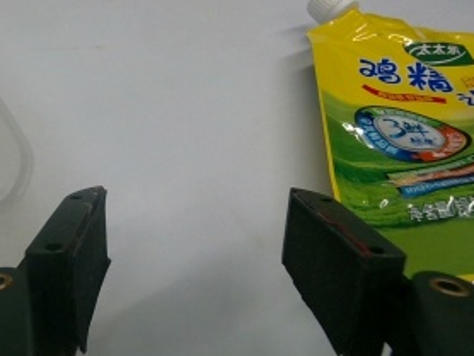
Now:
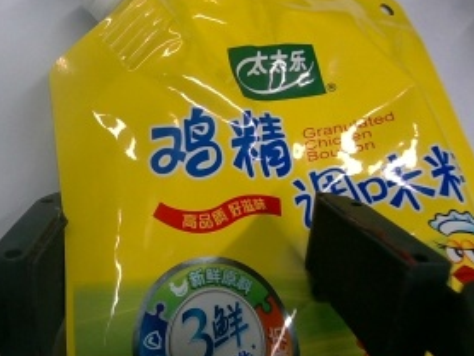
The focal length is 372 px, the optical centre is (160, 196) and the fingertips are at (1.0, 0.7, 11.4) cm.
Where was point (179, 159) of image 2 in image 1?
[374, 74]
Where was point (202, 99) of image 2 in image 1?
[388, 55]
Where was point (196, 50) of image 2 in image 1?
[383, 39]
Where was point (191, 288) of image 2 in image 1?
[386, 113]
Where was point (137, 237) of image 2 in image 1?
[352, 90]
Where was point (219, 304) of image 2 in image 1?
[405, 121]
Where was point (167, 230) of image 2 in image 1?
[369, 93]
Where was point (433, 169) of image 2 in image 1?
out of view
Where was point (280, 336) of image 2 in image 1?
[455, 135]
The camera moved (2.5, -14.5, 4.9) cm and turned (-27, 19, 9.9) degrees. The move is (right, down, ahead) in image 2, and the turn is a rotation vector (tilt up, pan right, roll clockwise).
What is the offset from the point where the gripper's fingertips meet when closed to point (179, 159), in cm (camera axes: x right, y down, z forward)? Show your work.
Same point in image 1: (374, 74)
Lens distortion: small
Corrected for the turn = (374, 74) rotated by (27, -19, -9.9) degrees = (229, -176)
Shift in y = -176 - 159 = -335 px
Pixels from centre = -176 - 196 = -372 px
Depth = (focal length * move down - pixels from centre * move ahead) / shift = (372 * (-14.5) - (-372) * 4.9) / (-335) = (-5394 - (-1822.8)) / (-335) = -3571.2 / (-335) = 10.7 cm
Right of the camera = (x - centre x) * depth / focal length = (179 - 160) * 10.7 / 372 = 0.5 cm
Down from the camera = (y - centre y) * depth / focal length = (159 - 196) * 10.7 / 372 = -1.1 cm
Offset = (right, down, depth) - fingertips = (0.5, -1.1, 10.7) - (1.0, 0.7, 11.4) = (-0.5, -1.8, -0.7) cm
Between the fingers? no
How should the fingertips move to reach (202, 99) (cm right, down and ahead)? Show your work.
Same point in image 1: (388, 55)
Lens distortion: small
Corrected for the turn = (388, 55) rotated by (27, -19, -9.9) degrees = (244, -206)
Shift in y = -206 - 99 = -305 px
Pixels from centre = -206 - 196 = -402 px
Depth = (focal length * move down - pixels from centre * move ahead) / shift = (372 * (-14.5) - (-402) * 4.9) / (-305) = (-5394 - (-1969.8)) / (-305) = -3424.2 / (-305) = 11.2 cm
Right of the camera = (x - centre x) * depth / focal length = (202 - 160) * 11.2 / 372 = 1.3 cm
Down from the camera = (y - centre y) * depth / focal length = (99 - 196) * 11.2 / 372 = -2.9 cm
Offset = (right, down, depth) - fingertips = (1.3, -2.9, 11.2) - (1.0, 0.7, 11.4) = (0.3, -3.6, -0.2) cm
Between the fingers? no
